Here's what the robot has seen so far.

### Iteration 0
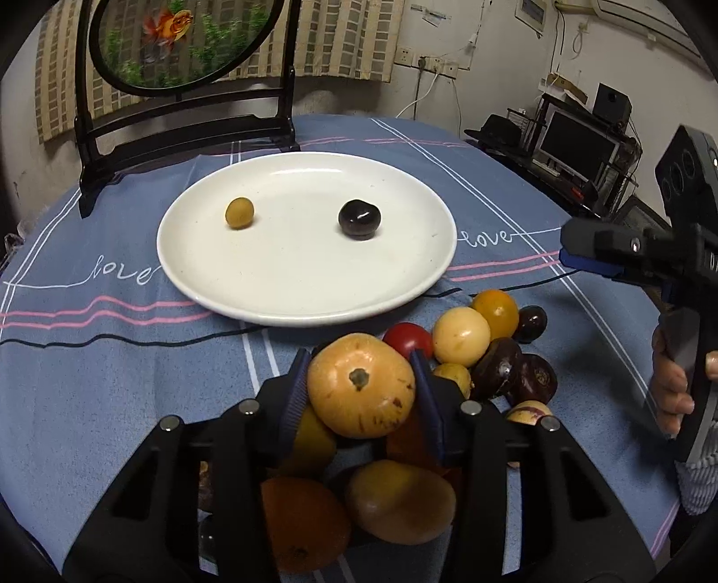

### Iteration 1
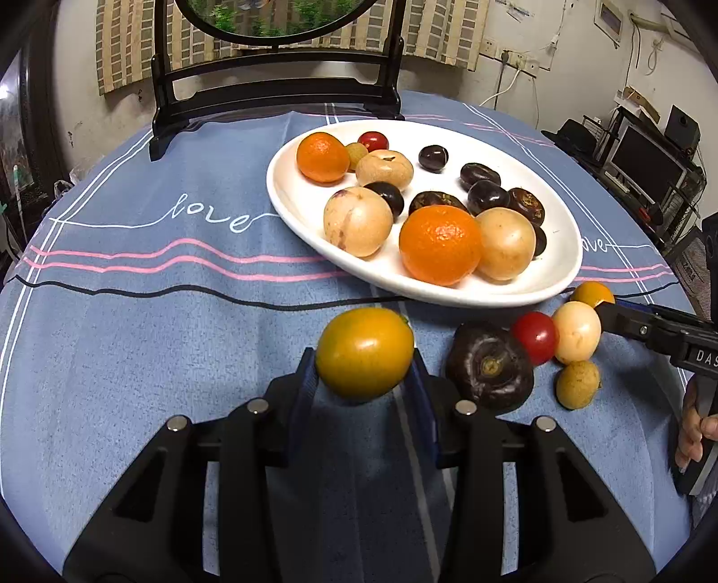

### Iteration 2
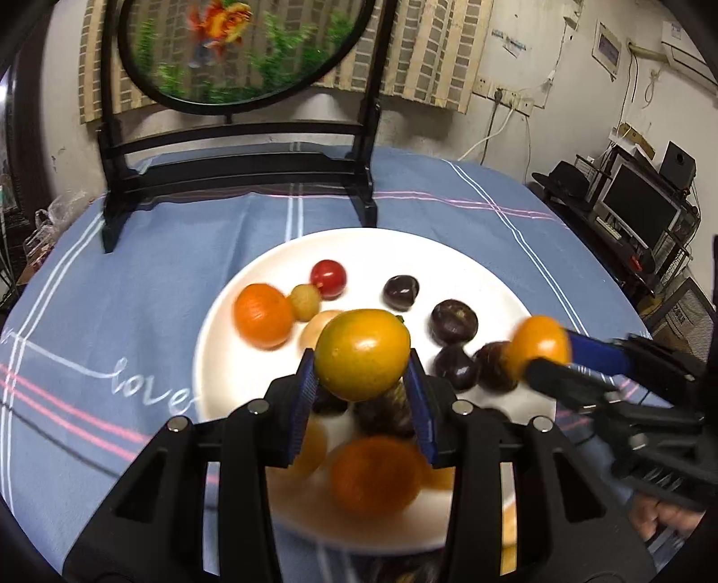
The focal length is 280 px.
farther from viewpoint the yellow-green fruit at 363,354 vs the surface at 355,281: the surface at 355,281
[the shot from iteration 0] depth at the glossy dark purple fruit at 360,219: 8.8 inches
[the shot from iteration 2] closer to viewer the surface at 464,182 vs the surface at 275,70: the surface at 275,70
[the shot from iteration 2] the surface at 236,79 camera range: 8.8 inches
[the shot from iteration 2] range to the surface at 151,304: 7.3 inches
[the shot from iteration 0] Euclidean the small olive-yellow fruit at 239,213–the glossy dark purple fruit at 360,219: 4.1 inches
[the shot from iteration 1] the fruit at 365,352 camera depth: 3.7 inches
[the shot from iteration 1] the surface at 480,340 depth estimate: 4.7 inches
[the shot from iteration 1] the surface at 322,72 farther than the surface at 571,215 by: 23.6 inches
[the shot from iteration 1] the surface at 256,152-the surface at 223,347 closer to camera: the surface at 223,347
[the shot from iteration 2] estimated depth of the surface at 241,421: 2.7 inches
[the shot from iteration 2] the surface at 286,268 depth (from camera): 8.8 inches
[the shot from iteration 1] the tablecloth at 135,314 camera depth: 4.7 inches
